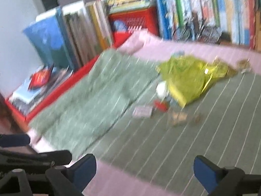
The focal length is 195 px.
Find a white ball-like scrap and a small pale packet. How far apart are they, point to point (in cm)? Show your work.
White ball-like scrap: pixel (162, 89), depth: about 43.2 cm
Small pale packet: pixel (142, 111), depth: about 43.7 cm
Offset in the image plane: about 6.7 cm
Depth offset = 43.7 - 43.2 = 0.5 cm
Distance = sqrt(offset in the image plane^2 + depth offset^2) = sqrt(6.7^2 + 0.5^2) = 6.7 cm
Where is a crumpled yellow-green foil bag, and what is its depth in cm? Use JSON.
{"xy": [185, 77], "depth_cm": 43.0}
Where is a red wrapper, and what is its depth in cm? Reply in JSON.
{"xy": [160, 106], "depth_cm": 43.6}
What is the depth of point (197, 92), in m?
0.406
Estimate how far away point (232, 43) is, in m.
0.603
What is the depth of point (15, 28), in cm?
57.6
